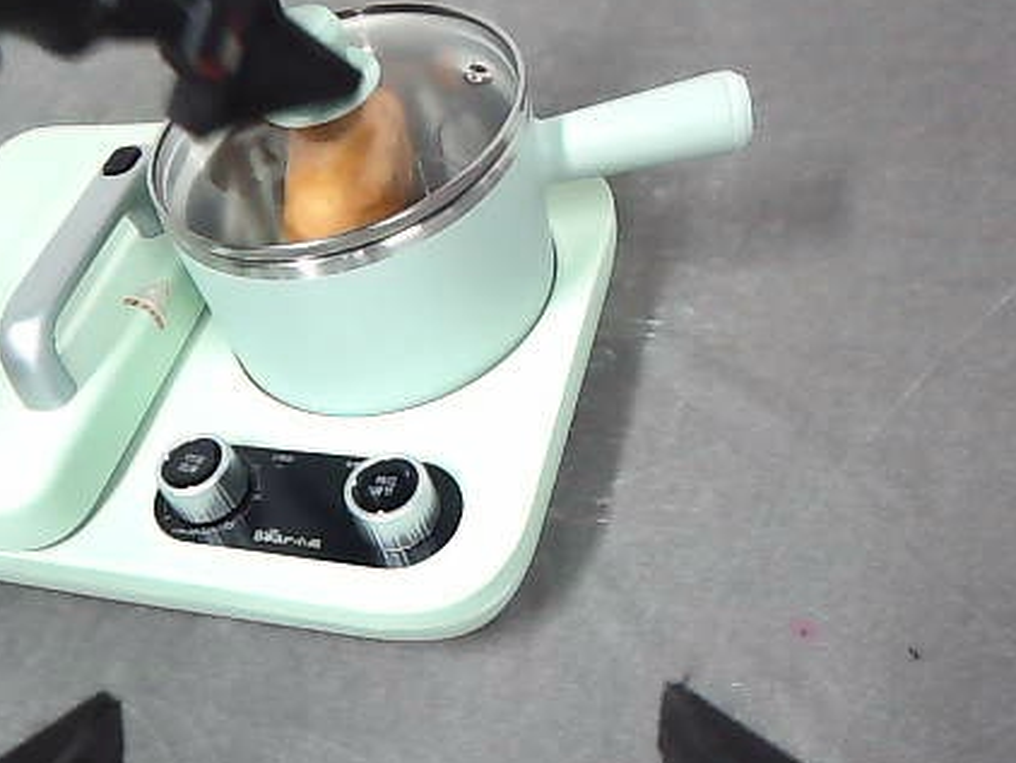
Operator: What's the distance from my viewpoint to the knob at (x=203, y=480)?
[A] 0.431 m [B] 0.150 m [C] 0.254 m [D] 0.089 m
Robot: A
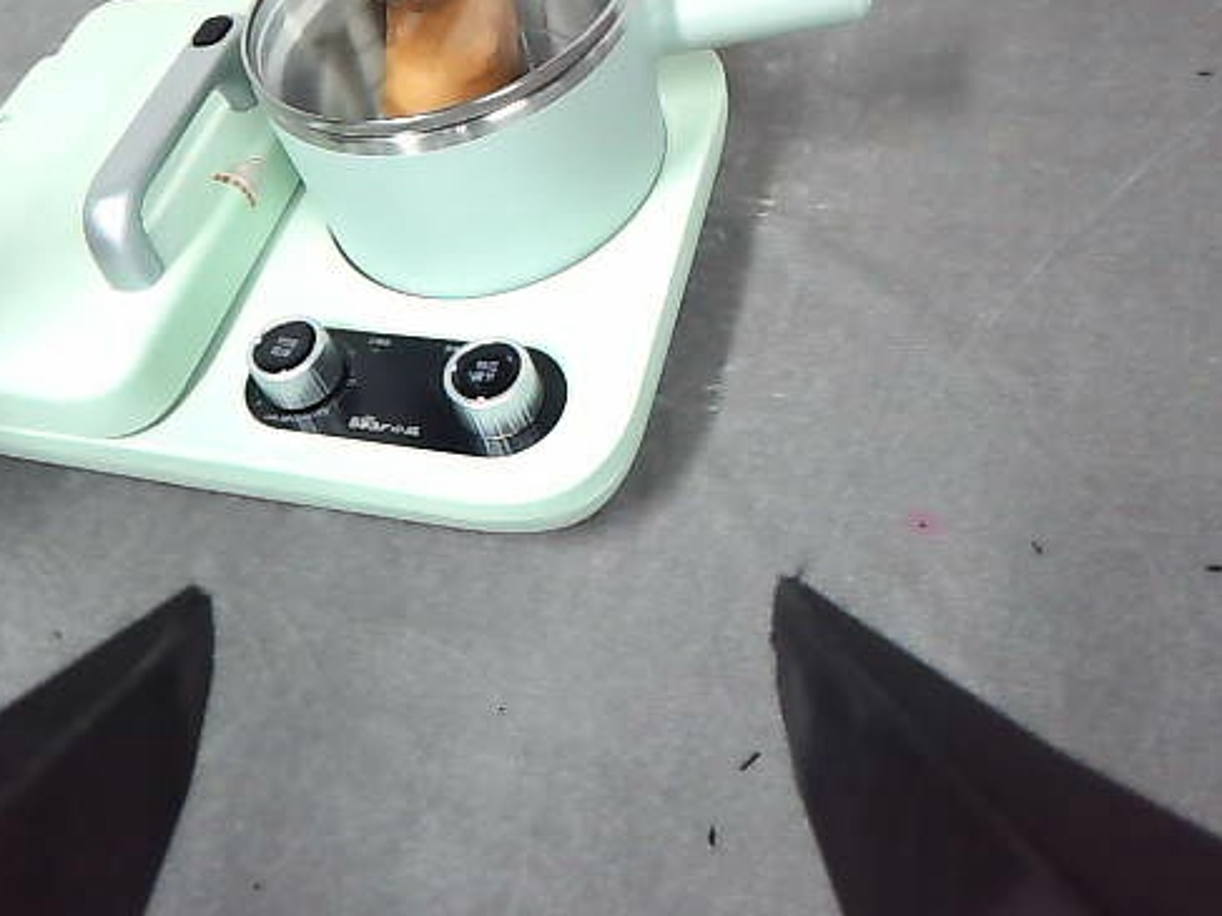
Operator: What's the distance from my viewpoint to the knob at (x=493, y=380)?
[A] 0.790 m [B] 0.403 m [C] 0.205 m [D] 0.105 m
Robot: B
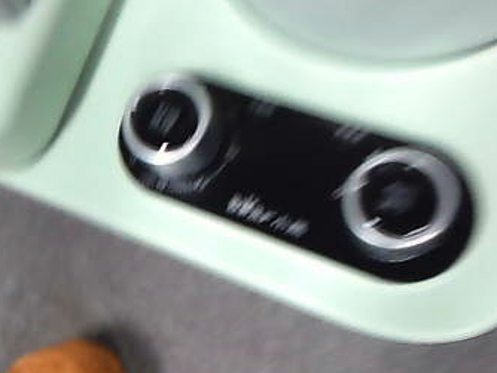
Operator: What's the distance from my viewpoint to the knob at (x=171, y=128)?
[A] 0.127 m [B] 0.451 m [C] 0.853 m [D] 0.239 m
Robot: D
